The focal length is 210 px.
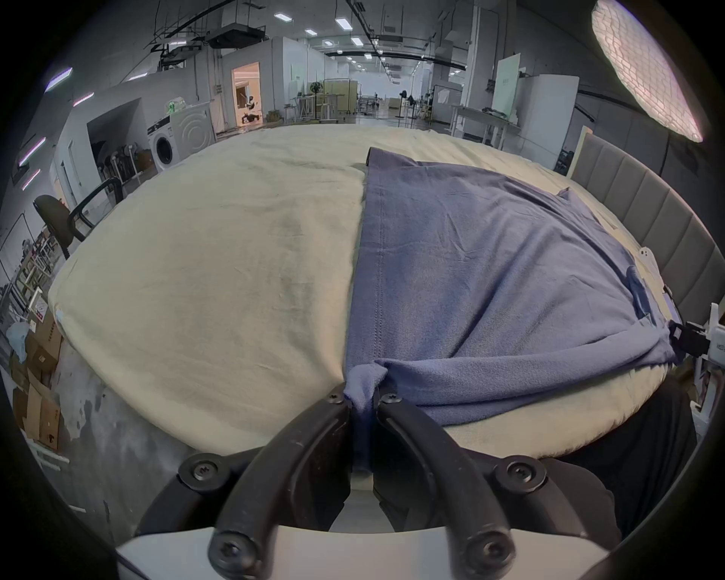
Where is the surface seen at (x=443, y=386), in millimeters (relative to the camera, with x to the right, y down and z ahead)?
(43, 51, 103)

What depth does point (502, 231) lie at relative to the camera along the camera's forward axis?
0.214 metres

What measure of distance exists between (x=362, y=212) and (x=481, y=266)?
0.434 feet

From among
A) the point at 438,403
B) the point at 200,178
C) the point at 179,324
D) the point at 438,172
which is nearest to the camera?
the point at 438,403

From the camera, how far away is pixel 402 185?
266 mm

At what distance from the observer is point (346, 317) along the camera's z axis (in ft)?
0.465

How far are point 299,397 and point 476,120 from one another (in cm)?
360.0

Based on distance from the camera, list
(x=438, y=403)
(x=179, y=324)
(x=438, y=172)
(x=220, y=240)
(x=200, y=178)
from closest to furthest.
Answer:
1. (x=438, y=403)
2. (x=179, y=324)
3. (x=220, y=240)
4. (x=438, y=172)
5. (x=200, y=178)

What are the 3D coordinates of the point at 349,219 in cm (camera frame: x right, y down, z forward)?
(-1.4, -7.3, 21.2)

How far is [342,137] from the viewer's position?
1.734 feet

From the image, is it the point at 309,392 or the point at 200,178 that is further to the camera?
the point at 200,178

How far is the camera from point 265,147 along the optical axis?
1.553 ft

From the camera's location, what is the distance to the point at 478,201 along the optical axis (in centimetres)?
25.7

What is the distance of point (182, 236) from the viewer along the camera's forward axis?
0.647ft

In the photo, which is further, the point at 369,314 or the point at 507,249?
the point at 507,249

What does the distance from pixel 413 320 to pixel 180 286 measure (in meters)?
0.199

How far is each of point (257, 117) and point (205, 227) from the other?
7.458 m

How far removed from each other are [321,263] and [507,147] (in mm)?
4571

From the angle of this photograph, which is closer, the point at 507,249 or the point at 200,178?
the point at 507,249

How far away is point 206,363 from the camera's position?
0.365 ft

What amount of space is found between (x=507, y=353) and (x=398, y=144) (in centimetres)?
56.1

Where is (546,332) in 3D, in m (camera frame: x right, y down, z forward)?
(0.153, 0.035, 0.135)

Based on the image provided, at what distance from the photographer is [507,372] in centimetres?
10.6
